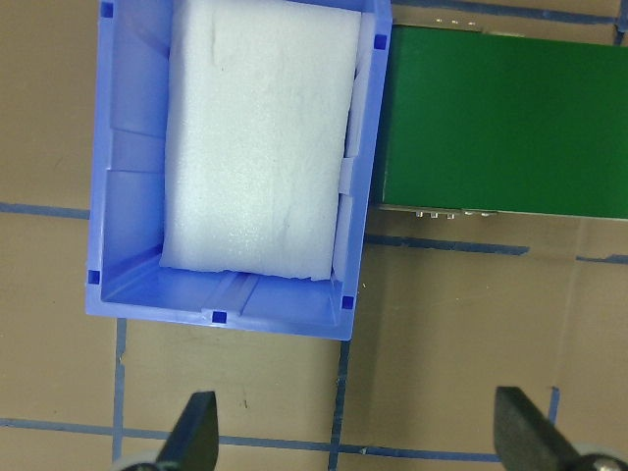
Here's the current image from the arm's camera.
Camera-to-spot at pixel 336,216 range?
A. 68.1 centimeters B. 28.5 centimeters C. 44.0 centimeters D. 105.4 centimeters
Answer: C
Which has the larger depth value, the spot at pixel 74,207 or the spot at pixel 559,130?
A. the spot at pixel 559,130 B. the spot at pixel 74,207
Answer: B
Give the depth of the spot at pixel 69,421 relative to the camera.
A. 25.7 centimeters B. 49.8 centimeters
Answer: B
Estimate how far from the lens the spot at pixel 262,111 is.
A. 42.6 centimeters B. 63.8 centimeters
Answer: A
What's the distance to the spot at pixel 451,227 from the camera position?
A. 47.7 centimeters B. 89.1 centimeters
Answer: A
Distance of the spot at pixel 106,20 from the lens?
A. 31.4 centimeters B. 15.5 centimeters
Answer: A
